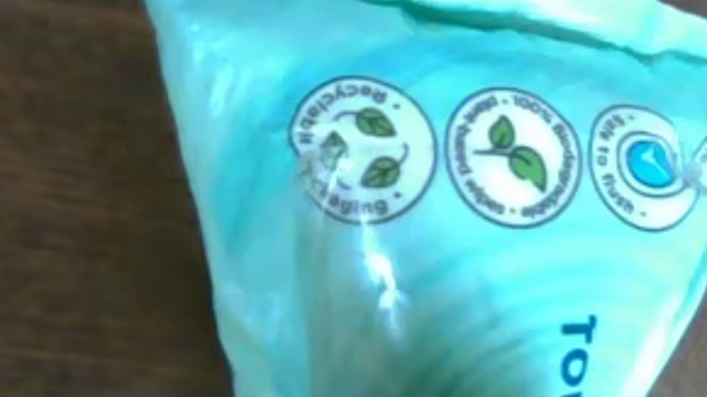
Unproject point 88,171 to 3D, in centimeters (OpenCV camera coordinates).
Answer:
(-3.6, -0.4, 11.2)

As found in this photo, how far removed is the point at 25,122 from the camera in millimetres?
110

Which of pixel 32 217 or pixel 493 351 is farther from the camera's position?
pixel 32 217

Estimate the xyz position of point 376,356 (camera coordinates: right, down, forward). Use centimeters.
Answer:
(0.2, 1.5, 7.6)

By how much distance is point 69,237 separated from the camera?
11.2 centimetres

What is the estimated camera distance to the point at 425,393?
2.96 inches

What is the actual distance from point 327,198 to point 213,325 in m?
0.049

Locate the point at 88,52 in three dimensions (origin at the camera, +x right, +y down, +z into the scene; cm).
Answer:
(-3.6, -2.0, 11.2)

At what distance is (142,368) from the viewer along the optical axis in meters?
0.115

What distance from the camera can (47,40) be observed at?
0.363ft

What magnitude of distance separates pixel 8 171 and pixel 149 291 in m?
0.024

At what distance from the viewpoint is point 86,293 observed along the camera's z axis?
113 mm

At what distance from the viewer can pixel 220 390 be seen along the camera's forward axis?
0.118 metres

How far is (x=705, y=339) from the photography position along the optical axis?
0.142m

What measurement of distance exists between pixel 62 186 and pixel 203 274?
2.2cm

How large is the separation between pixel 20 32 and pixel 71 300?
0.120 ft

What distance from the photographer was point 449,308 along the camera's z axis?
0.246ft

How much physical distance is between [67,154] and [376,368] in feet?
0.192
